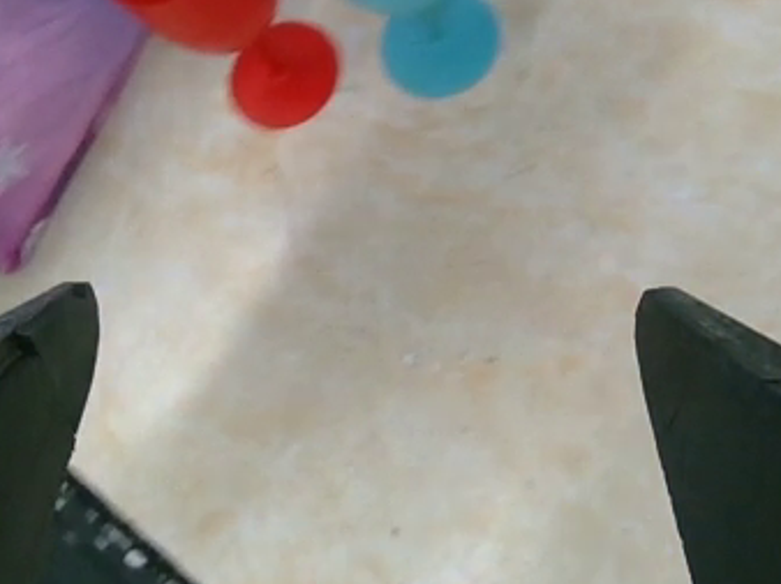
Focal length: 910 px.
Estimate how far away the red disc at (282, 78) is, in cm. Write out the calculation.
Physical size: about 7.3 cm
Opposite edges: (246, 116), (327, 34)
Size in the image = sqrt((327 - 246)^2 + (116 - 34)^2) = 115 px
Depth = focal length * physical size / size in the image = 910 * 7.3 / 115 = 57.8 cm
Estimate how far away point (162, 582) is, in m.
0.49
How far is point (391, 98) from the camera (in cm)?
54.9
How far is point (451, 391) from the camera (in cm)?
48.3
